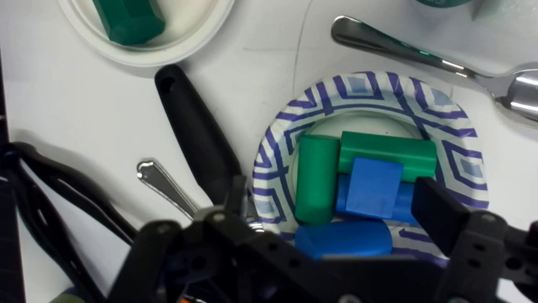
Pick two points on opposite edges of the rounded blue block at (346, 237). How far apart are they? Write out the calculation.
Physical size ≈ 6.1 cm
Edge pixels: (294, 240), (390, 236)
Apparent size = sqrt((390 - 294)^2 + (240 - 236)^2) = 96 px
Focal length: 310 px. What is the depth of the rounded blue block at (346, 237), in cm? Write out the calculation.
Distance from the camera = focal length * physical size / apparent size = 310 * 6.1 / 96 = 19.7 cm
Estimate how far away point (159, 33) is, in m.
0.232
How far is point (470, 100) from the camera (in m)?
0.216
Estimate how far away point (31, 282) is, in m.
0.302
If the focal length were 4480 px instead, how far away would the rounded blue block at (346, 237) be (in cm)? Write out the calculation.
Distance from the camera = focal length * physical size / apparent size = 4480 * 6.1 / 96 = 284.7 cm
